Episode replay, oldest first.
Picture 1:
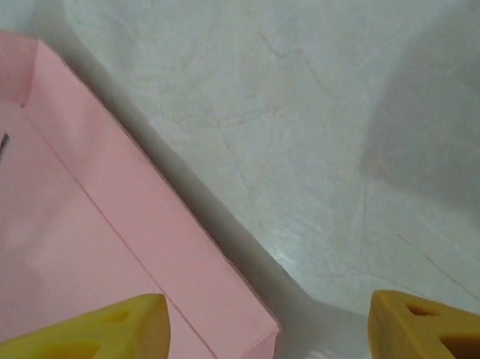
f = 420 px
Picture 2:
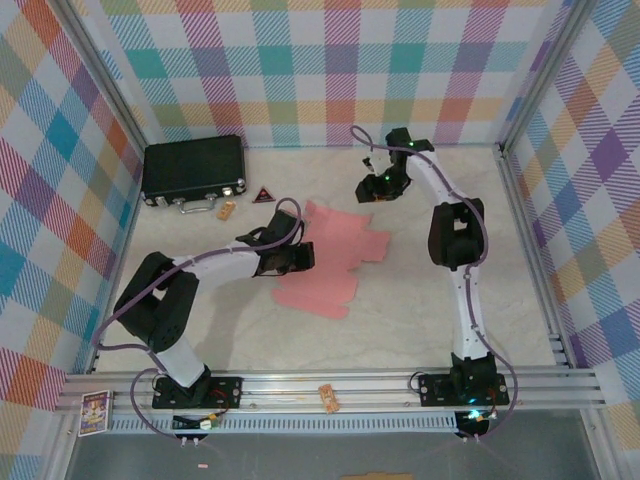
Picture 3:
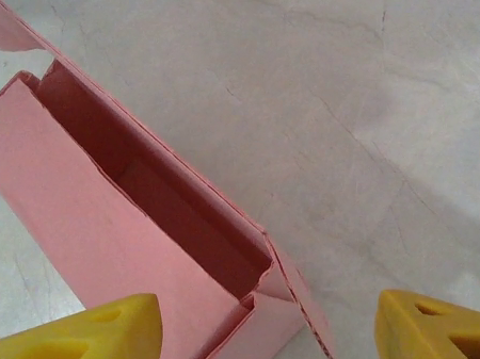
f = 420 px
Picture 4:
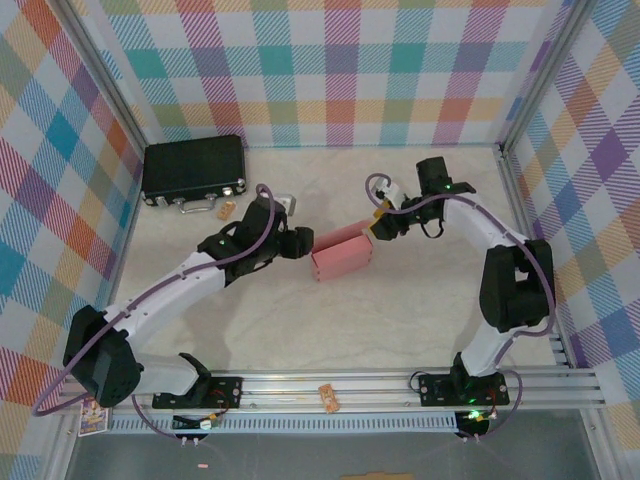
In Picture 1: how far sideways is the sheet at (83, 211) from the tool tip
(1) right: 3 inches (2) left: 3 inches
(2) left: 3 inches

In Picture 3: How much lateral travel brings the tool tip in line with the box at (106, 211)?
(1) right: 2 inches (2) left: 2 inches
(2) left: 2 inches

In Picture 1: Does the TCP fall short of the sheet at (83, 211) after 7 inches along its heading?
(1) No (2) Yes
(1) No

